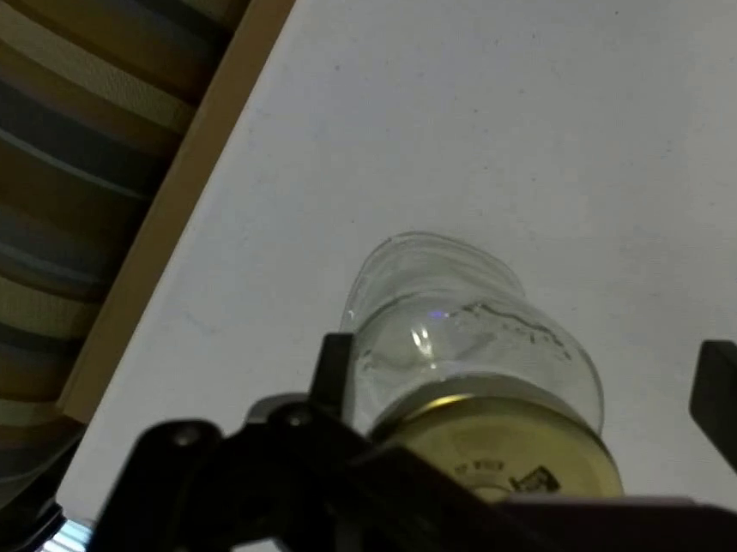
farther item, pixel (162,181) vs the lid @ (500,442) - pixel (162,181)
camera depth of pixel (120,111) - 35 cm
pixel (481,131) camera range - 29 cm
